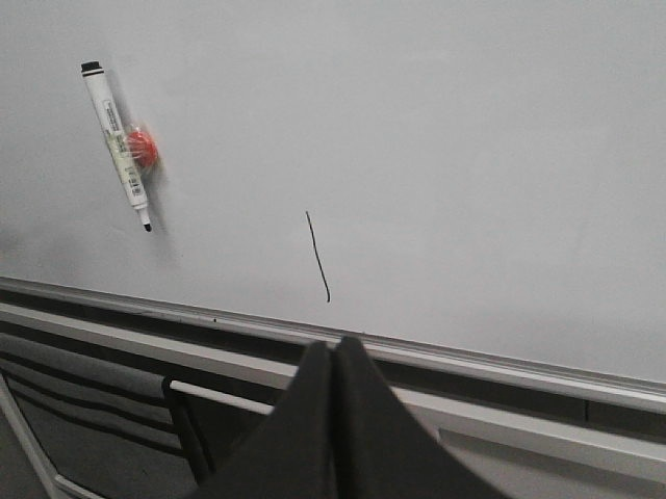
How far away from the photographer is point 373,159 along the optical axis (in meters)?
0.322

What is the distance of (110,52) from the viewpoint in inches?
15.47

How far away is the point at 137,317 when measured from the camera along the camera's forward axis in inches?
22.03

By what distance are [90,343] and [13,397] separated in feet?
1.082

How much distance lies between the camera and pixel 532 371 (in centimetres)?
33.1

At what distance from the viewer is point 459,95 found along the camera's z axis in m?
0.280

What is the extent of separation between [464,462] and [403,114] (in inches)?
10.84

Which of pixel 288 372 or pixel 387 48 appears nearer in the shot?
pixel 387 48

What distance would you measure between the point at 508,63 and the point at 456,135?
4.6 centimetres

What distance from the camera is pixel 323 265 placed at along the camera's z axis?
0.380 metres

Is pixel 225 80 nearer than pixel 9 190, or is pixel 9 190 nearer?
pixel 225 80

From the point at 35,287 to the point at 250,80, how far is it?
438 millimetres

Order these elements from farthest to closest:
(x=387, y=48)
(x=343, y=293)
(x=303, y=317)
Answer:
(x=303, y=317) → (x=343, y=293) → (x=387, y=48)

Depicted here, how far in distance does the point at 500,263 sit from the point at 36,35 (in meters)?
0.411

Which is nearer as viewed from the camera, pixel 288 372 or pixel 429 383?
pixel 429 383

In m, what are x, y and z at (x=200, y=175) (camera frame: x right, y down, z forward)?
(-0.108, -0.050, 0.401)

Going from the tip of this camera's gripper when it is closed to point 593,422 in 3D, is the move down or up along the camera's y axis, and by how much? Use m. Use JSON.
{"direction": "down", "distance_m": 0.089}

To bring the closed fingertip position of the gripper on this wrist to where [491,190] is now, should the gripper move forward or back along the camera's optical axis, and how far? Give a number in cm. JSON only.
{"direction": "forward", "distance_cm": 17.7}

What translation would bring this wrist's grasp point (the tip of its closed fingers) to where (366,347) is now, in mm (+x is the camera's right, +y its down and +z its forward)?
(22, 52, 272)

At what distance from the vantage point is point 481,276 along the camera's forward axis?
0.321 metres

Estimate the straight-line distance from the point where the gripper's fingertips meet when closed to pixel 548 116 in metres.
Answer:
0.205

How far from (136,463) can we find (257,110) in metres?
0.563

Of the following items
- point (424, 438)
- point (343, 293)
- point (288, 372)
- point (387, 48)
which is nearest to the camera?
point (424, 438)

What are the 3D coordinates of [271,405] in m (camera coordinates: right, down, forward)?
(-0.065, 0.164, 0.502)

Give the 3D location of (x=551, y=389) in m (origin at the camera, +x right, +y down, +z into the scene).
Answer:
(0.136, 0.096, 0.326)

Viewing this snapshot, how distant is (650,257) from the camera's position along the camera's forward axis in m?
0.270

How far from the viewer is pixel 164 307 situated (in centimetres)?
50.5
